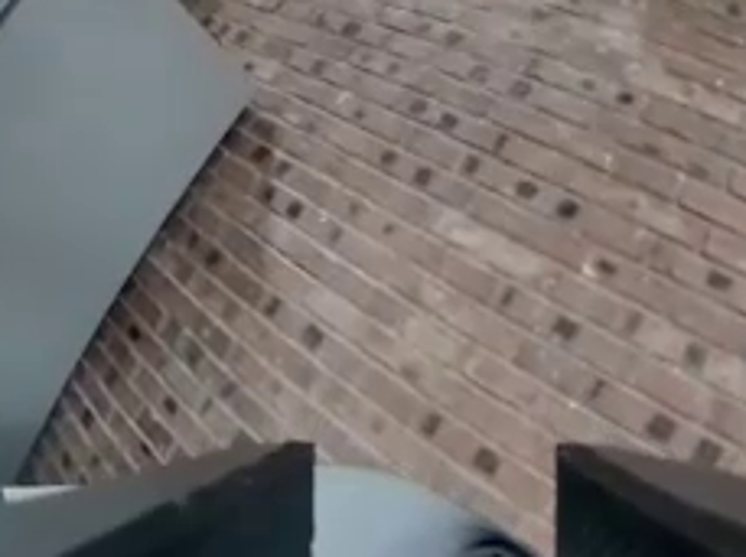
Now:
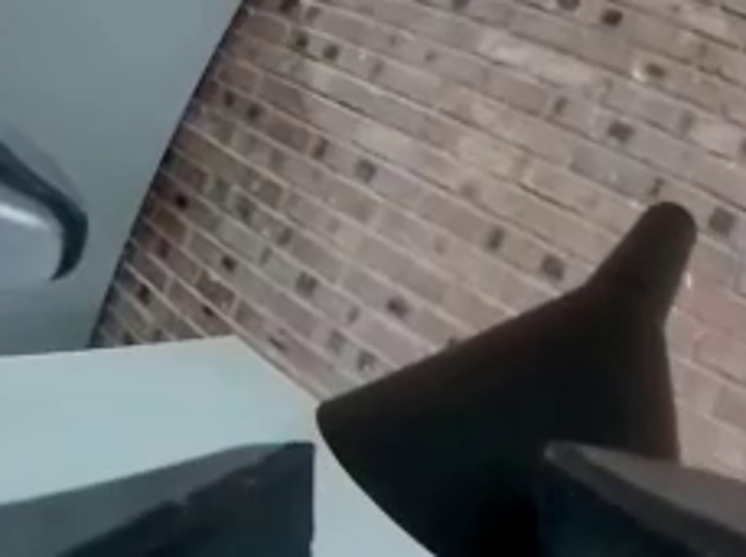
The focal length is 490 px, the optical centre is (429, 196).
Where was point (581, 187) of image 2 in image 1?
[521, 382]
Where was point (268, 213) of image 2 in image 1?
[214, 363]
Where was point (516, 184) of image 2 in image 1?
[457, 371]
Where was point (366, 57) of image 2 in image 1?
[327, 220]
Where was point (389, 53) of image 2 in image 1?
[349, 220]
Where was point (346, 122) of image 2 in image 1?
[300, 284]
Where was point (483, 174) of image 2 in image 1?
[426, 357]
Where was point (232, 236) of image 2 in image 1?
[178, 379]
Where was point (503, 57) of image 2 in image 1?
[457, 239]
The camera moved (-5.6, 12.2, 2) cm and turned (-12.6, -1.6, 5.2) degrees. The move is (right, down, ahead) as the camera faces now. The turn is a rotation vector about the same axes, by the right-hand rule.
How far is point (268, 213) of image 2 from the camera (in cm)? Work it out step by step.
In image 1: (214, 363)
Lens distortion: too large to triangulate
Depth by eye ≈ 91.2 cm
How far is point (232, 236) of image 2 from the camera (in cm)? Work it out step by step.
In image 1: (178, 379)
Lens distortion: too large to triangulate
Depth by eye ≈ 93.2 cm
